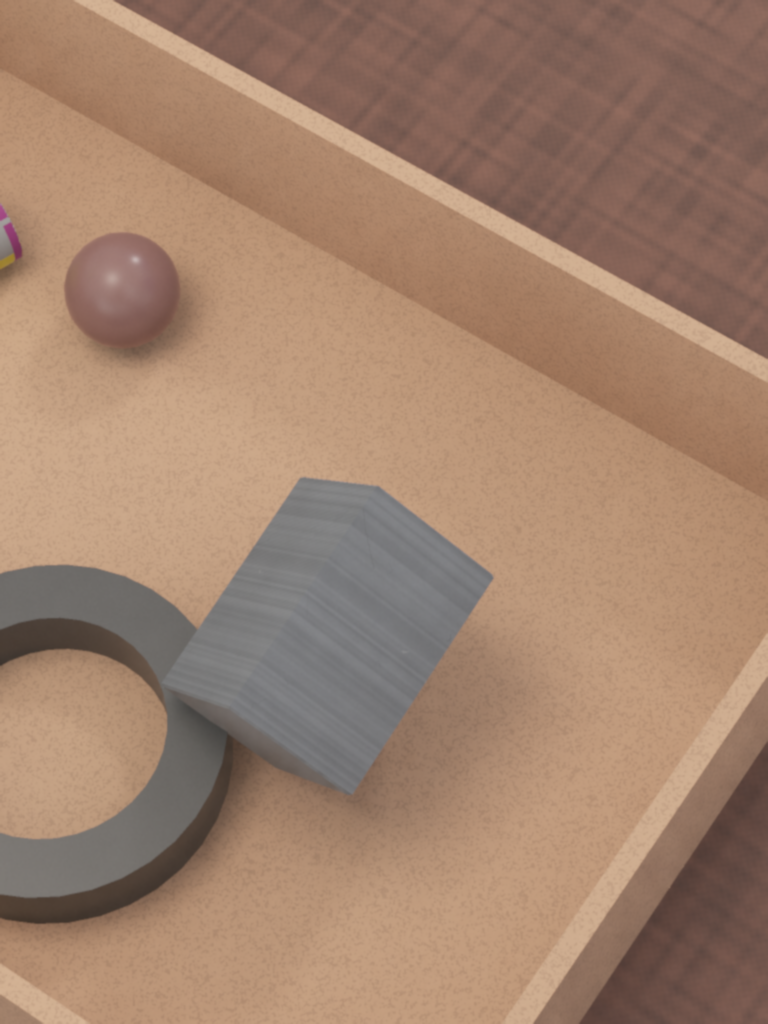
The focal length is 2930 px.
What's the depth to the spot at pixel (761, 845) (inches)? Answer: About 37in
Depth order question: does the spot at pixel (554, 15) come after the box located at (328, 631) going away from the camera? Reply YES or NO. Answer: YES
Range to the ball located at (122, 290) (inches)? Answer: About 39in
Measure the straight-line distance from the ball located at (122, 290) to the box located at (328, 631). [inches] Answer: About 7in
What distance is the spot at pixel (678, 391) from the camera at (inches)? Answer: About 38in
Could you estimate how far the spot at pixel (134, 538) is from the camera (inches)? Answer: About 39in
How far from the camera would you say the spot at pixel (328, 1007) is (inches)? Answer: About 36in
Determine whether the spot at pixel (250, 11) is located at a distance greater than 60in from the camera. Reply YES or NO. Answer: NO
